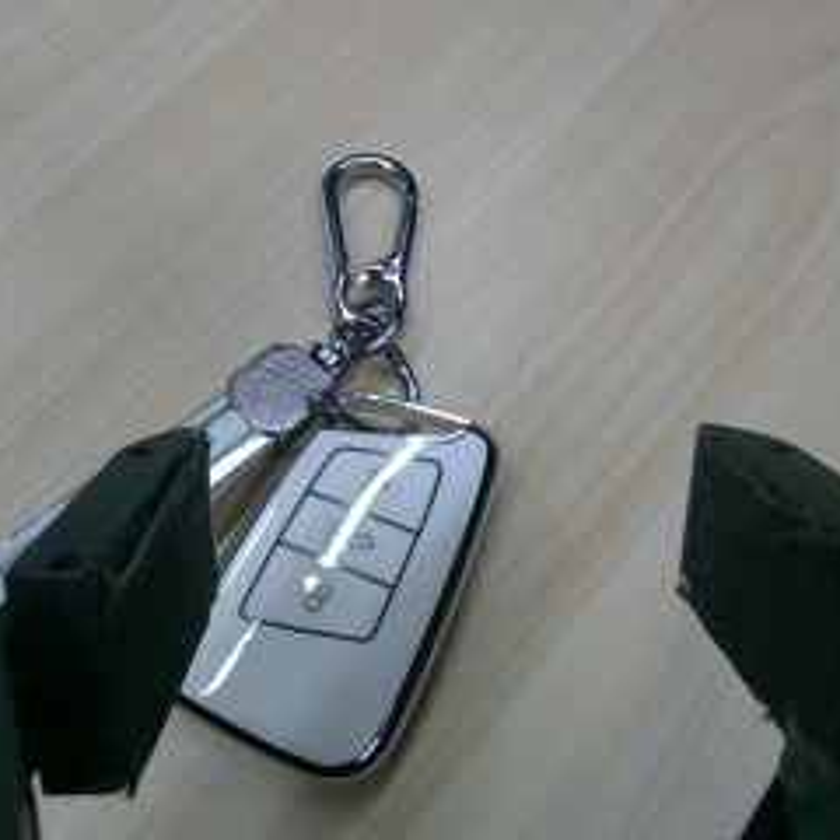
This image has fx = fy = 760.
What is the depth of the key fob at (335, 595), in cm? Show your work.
Actual span ≈ 6.8 cm
Endpoints: (273, 753), (412, 405)
Apparent span = √((412 − 273)² + (753 − 405)²) = 375 px
Distance from the camera = focal length × actual span ÷ apparent span = 760 × 6.8 ÷ 375 = 13.8 cm
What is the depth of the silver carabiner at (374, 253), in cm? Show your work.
Actual span ≈ 1.7 cm
Endpoints: (330, 253), (407, 253)
Apparent span = 407 − 330 = 77 px
Distance from the camera = focal length × actual span ÷ apparent span = 760 × 1.7 ÷ 77 = 16.8 cm
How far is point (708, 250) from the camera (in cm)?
17.3
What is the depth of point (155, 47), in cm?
19.2
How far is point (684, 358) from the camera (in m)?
0.163
